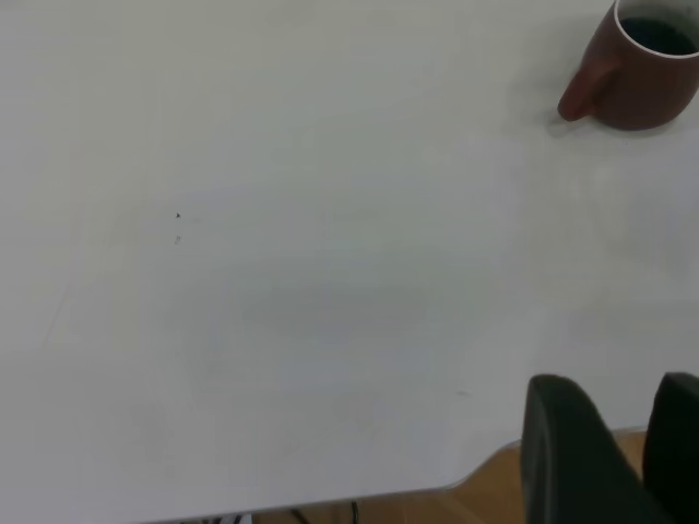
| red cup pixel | (x=643, y=69) |
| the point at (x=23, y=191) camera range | 56.1 centimeters. |
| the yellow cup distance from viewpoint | Not in view. |
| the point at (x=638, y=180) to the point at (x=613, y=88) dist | 7.8 centimeters. |
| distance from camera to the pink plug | Not visible. |
